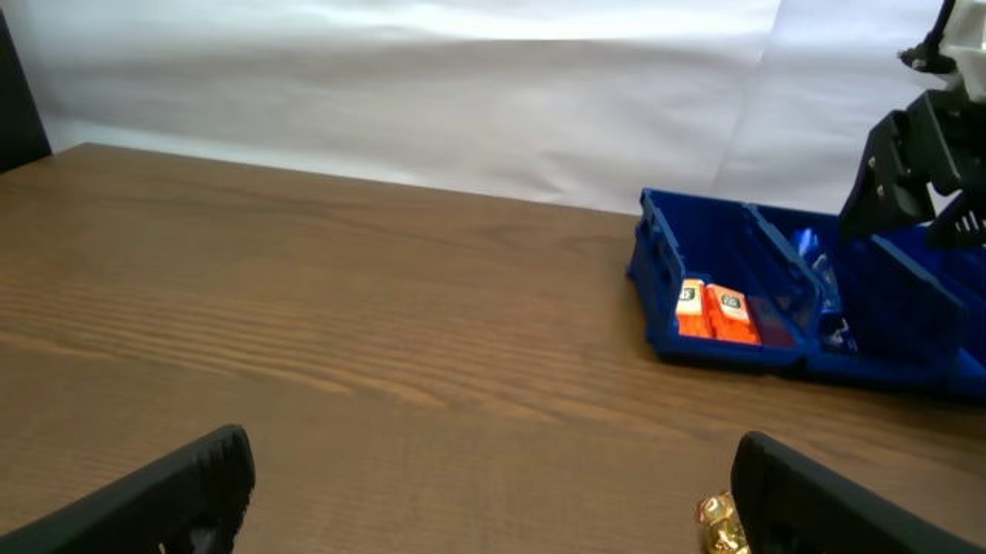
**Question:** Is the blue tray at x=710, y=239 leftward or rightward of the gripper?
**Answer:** right

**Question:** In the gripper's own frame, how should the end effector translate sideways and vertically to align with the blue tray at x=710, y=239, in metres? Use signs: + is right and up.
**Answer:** (0.196, -0.107)

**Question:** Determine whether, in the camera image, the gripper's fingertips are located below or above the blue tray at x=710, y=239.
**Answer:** below

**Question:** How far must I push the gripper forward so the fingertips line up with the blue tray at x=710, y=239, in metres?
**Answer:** 0.390

